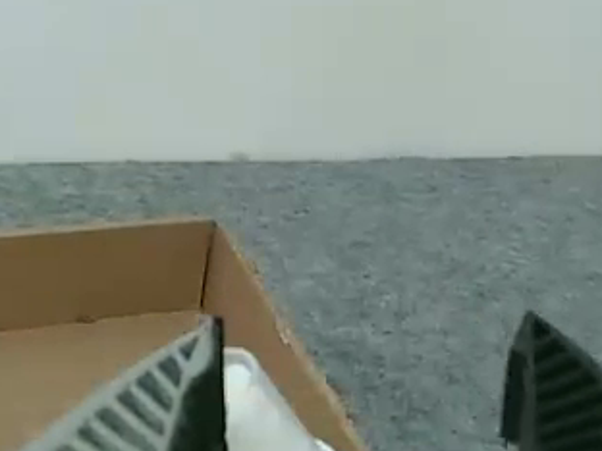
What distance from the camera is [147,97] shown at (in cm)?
57.6

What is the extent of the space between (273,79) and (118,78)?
104mm

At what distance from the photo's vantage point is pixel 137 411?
4.12 inches

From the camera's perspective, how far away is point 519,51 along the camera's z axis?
633 mm

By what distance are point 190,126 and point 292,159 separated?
77 mm

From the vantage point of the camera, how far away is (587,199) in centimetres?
63.6

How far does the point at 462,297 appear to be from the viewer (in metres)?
0.522

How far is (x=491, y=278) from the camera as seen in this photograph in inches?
21.35

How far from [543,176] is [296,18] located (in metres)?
0.229

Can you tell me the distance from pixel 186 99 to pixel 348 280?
0.562 feet

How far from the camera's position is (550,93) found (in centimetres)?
66.5

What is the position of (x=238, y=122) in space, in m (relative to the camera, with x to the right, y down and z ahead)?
(-0.044, -0.072, 0.607)

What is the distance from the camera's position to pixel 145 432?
10.1 centimetres

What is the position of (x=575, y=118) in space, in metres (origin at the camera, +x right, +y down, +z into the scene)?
(0.222, -0.086, 0.694)

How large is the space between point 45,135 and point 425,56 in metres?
0.268

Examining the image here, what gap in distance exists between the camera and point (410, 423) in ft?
1.435

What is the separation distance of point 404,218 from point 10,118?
10.39 inches

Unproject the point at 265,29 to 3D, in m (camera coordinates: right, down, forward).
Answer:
(-0.024, -0.129, 0.571)
